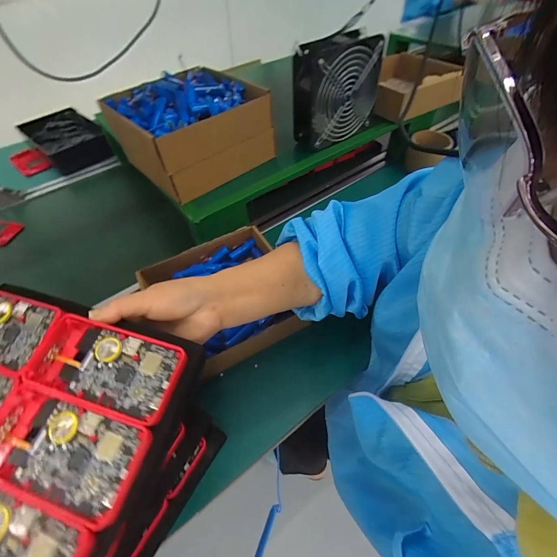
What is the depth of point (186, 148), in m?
0.45
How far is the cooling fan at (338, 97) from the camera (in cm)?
52.2
